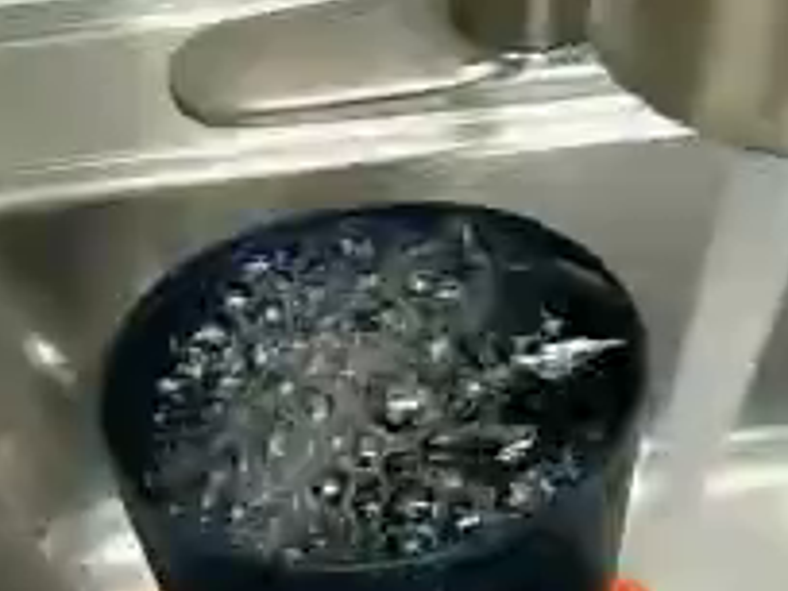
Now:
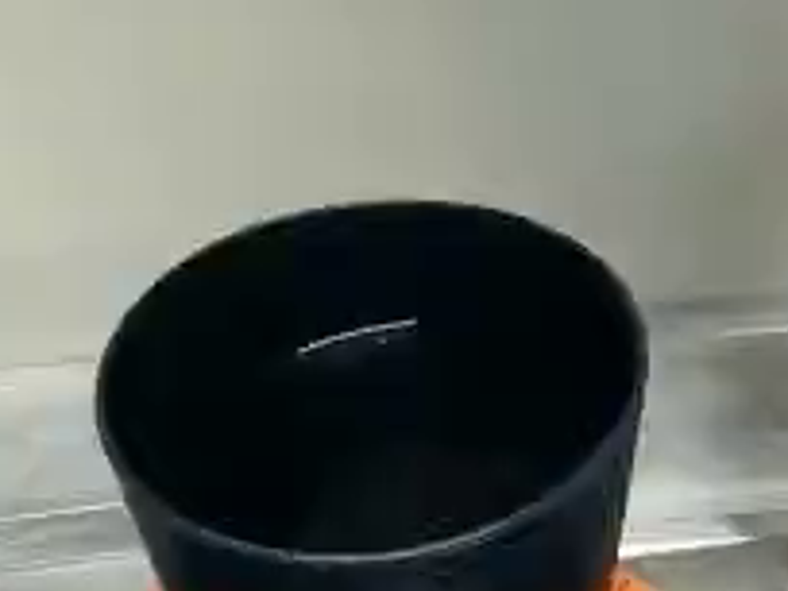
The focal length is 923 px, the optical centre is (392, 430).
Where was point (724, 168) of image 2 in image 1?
out of view
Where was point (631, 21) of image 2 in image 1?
out of view
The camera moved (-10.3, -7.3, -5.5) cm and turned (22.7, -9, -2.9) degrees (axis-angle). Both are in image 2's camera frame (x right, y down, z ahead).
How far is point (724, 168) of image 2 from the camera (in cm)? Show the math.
Match in image 1: out of view, so can't triangulate
Depth by eye ≈ 40.9 cm
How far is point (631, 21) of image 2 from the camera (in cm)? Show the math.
Match in image 1: out of view, so can't triangulate
Depth by eye ≈ 37.1 cm
